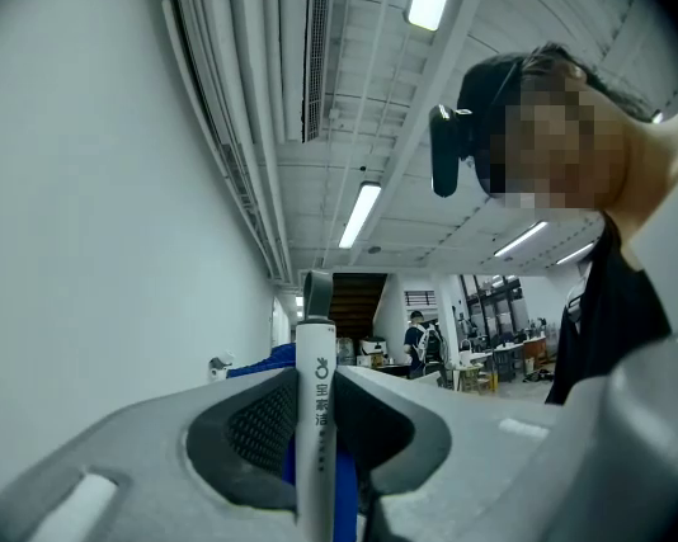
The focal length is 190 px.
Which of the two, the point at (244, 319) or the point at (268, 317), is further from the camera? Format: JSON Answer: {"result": "point at (268, 317)"}
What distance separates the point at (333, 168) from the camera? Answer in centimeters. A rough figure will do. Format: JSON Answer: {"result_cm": 191}
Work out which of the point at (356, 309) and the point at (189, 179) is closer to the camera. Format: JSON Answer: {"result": "point at (189, 179)"}
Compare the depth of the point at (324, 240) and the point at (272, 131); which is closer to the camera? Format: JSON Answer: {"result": "point at (272, 131)"}
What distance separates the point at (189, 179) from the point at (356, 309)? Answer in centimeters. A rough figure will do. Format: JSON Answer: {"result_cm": 395}
